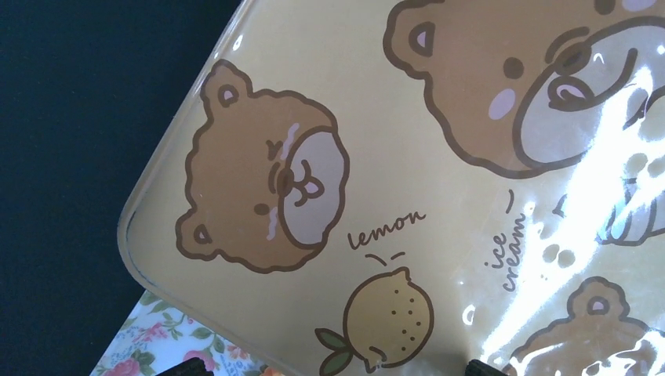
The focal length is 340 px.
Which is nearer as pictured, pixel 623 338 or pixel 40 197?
pixel 623 338

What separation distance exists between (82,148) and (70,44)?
0.156ft

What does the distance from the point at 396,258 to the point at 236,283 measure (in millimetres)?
51

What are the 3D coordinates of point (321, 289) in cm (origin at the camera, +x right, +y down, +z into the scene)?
(-0.4, 3.1, 10.8)

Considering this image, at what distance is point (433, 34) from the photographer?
0.10 metres

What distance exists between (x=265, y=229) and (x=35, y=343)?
0.502 ft

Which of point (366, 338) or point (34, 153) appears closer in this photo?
point (366, 338)

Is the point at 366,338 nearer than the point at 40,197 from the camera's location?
Yes

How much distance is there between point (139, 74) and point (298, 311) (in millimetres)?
130

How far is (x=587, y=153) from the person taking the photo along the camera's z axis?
9.9cm

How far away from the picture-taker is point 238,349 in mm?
161

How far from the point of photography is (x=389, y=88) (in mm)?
100

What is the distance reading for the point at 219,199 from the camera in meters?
0.10

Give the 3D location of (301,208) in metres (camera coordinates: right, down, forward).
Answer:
(-0.010, 0.006, 0.105)

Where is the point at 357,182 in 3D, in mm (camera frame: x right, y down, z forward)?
(7, -2, 104)

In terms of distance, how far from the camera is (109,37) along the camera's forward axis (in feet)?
0.51

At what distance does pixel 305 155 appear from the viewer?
103 millimetres

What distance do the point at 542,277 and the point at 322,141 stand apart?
0.260ft

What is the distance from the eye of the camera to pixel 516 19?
3.77 inches

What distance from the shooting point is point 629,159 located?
9.9 cm

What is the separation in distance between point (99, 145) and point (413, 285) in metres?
0.15
